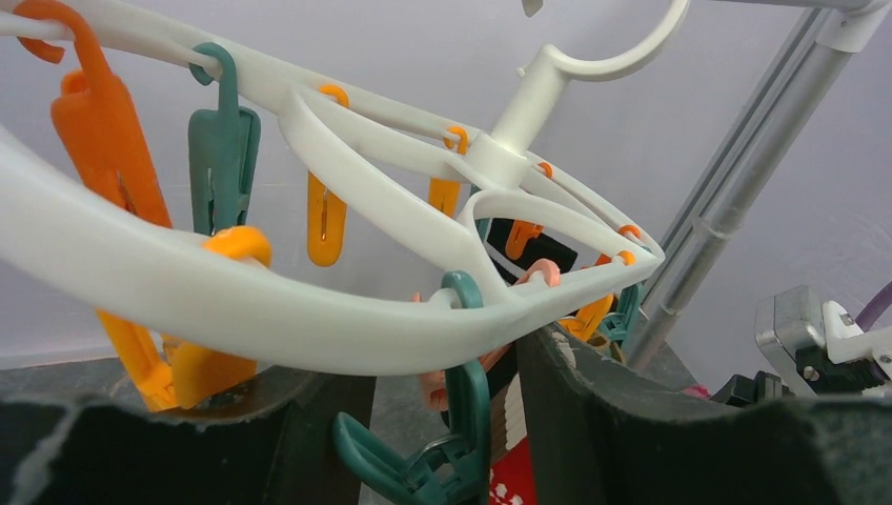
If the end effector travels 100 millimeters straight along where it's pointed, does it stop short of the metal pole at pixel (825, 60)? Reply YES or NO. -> YES
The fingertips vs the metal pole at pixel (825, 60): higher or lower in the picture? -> lower
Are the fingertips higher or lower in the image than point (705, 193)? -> lower
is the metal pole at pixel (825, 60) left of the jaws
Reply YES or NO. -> NO
